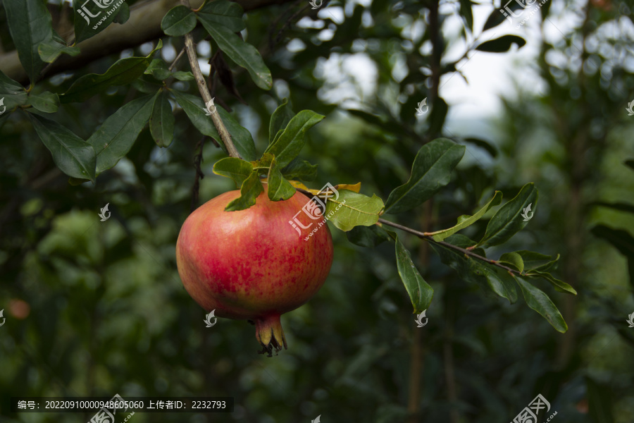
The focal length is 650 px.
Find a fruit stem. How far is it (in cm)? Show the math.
Pixel: (270, 334)
Endpoints: (266, 316), (275, 354)
Size in pixels = √((275 − 266)² + (354 − 316)²) = 39 px
Actual size ≈ 2.2 cm
Depth = focal length × actual size / size in pixels = 650 × 2.2 / 39 = 36.7 cm
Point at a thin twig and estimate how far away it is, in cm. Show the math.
Pixel: (448, 244)
Endpoints: (379, 219), (521, 274)
Size in pixels = √((521 − 379)² + (274 − 219)²) = 152 px
Actual size ≈ 8.1 cm
Depth = focal length × actual size / size in pixels = 650 × 8.1 / 152 = 34.6 cm
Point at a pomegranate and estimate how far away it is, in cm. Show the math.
Pixel: (253, 261)
Endpoints: (176, 248), (327, 273)
Size in pixels = √((327 − 176)² + (273 − 248)²) = 153 px
Actual size ≈ 7.8 cm
Depth = focal length × actual size / size in pixels = 650 × 7.8 / 153 = 33.1 cm
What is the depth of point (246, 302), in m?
0.335
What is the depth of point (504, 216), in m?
0.356
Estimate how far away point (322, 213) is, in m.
0.350
